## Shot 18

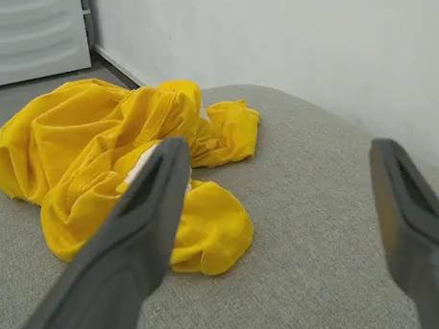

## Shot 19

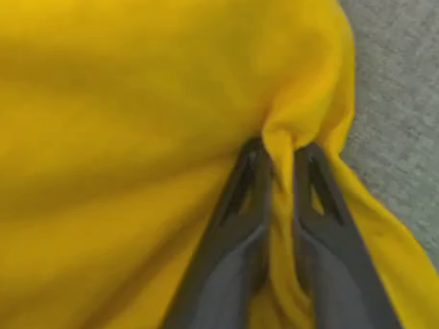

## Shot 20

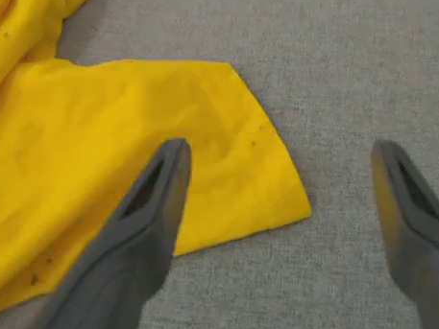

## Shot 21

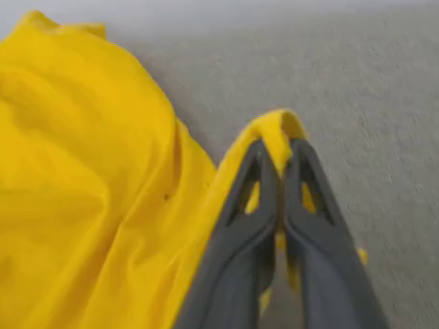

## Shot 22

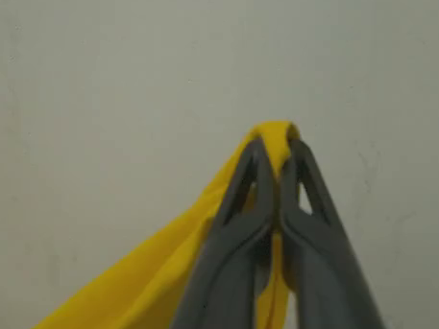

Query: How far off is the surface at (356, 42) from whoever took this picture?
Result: 28.3 cm
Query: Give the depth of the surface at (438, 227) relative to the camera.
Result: 30.7 cm
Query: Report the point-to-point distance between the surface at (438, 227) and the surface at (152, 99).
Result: 20.7 cm
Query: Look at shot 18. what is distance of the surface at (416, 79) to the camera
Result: 57.7 cm
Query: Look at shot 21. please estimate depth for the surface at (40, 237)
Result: 27.0 cm
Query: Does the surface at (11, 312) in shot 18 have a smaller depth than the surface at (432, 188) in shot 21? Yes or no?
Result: no
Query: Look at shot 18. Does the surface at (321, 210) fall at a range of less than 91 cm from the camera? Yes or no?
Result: yes
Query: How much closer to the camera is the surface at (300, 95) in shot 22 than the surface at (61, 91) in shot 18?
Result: 17.5 cm
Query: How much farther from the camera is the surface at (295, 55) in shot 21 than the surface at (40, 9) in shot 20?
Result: 10.1 cm
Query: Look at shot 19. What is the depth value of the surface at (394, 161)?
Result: 9.8 cm
